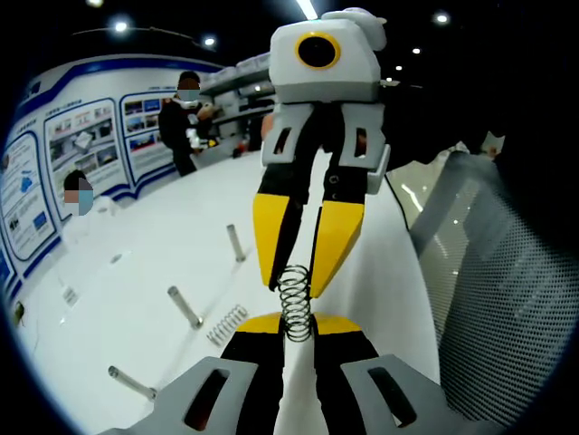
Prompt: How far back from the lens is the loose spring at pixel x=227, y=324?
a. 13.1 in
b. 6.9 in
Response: b

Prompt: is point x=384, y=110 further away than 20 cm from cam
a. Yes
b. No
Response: b

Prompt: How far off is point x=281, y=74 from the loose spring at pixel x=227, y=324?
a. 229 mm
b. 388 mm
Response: a

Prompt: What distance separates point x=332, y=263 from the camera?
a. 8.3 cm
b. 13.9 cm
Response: a

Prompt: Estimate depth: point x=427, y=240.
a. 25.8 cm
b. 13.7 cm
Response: a

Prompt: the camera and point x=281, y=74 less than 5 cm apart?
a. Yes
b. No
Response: b

